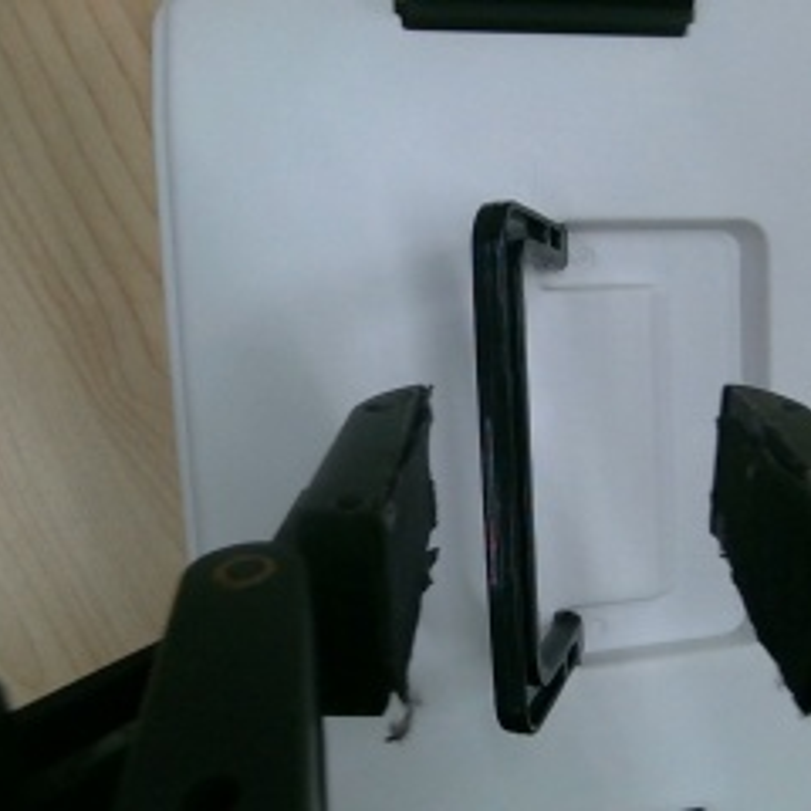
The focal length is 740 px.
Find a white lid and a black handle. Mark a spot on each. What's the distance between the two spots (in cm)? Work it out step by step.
White lid: at (309, 204), depth ≈ 16.4 cm
Black handle: at (505, 491), depth ≈ 13.8 cm
Offset across the image ≈ 7.5 cm
Depth offset = 16.4 - 13.8 = 2.6 cm
Total distance = sqrt(offset across the image^2 + depth offset^2) = sqrt(7.5^2 + 2.6^2) = 7.9 cm
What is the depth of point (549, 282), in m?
0.179
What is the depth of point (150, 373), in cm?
18.6
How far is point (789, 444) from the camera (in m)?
0.085
